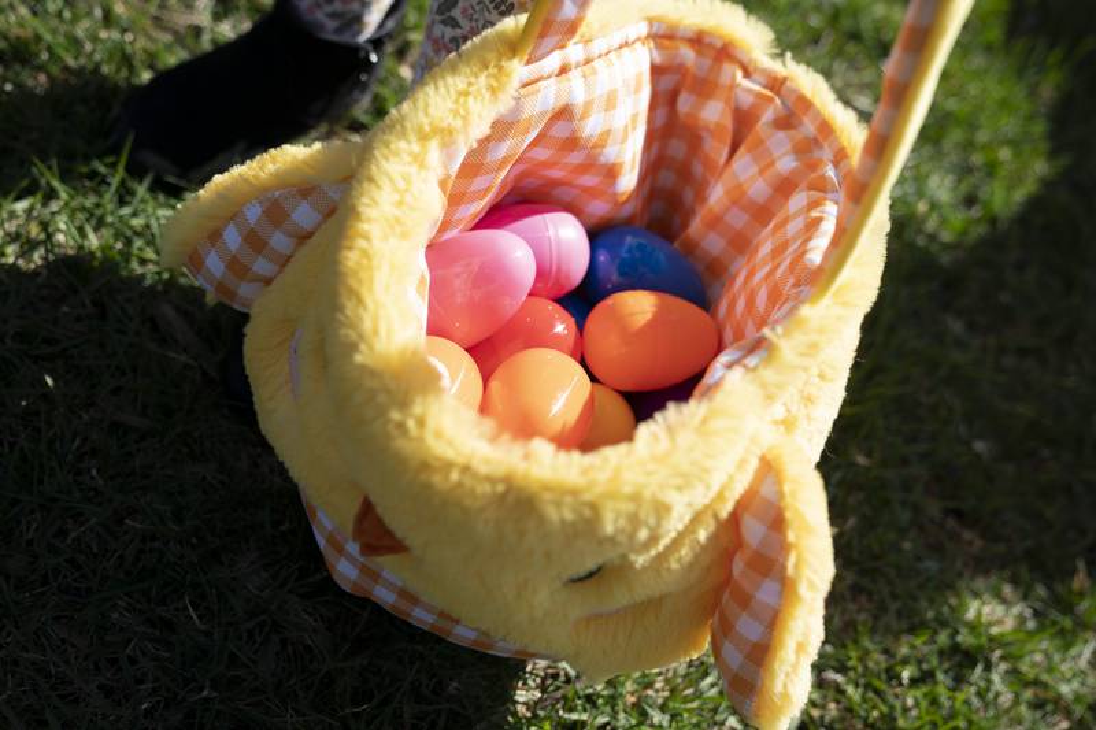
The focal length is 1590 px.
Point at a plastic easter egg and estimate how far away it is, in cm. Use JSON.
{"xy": [648, 340], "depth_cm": 66.3}
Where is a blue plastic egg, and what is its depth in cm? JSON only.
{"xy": [640, 266], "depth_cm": 70.0}
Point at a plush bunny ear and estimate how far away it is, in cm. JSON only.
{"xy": [258, 218], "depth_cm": 60.8}
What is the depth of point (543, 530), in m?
0.523
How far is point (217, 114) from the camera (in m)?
0.748
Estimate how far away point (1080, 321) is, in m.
0.893
